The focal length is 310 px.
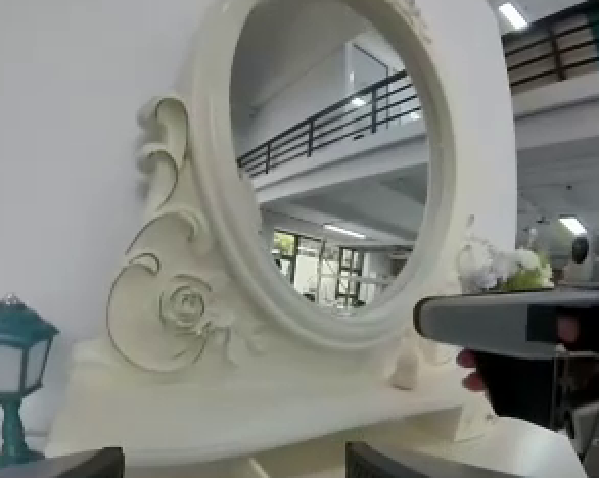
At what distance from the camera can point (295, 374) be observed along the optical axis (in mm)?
400

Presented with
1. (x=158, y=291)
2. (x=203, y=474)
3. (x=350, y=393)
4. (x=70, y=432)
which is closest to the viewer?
(x=70, y=432)

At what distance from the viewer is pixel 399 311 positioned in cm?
51.3

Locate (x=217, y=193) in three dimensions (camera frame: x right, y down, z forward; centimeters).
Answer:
(-8.9, -5.3, 33.5)

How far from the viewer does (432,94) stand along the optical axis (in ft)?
2.061

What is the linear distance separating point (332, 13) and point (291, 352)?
1.890ft

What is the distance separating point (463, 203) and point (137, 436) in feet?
2.215

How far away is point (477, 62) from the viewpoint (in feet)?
2.633

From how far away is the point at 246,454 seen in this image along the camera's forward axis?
21.6cm

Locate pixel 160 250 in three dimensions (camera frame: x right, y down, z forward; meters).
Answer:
(-0.148, 0.009, 0.307)

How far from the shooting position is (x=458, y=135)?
2.073 ft

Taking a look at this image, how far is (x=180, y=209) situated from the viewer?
317 mm

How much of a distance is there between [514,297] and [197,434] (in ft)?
0.806

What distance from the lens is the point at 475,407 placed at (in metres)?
0.461

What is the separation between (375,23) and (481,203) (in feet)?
1.458

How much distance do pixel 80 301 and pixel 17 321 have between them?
15.6 centimetres

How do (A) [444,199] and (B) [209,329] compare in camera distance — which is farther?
(A) [444,199]

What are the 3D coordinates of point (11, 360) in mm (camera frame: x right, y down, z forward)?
(-215, 86, 156)

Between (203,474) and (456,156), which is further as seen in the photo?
(456,156)

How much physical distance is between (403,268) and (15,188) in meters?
0.638

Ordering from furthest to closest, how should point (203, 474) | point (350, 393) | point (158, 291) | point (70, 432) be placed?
point (350, 393)
point (158, 291)
point (203, 474)
point (70, 432)

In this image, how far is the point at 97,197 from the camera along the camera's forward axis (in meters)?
0.336

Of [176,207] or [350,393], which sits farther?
[350,393]
